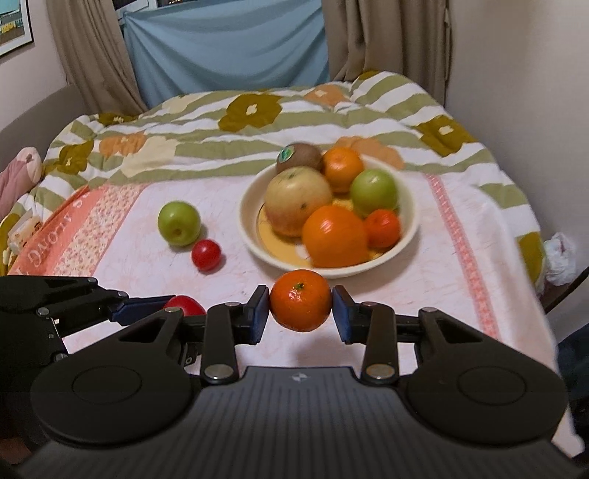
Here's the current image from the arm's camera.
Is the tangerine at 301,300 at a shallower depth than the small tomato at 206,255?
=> Yes.
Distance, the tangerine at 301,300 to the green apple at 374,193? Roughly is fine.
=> 18 centimeters.
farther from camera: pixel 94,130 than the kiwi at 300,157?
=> Yes.
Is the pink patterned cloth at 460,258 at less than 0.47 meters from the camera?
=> Yes.
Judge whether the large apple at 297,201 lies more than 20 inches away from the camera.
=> No.
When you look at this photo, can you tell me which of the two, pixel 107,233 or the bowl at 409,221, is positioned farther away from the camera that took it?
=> Pixel 107,233.
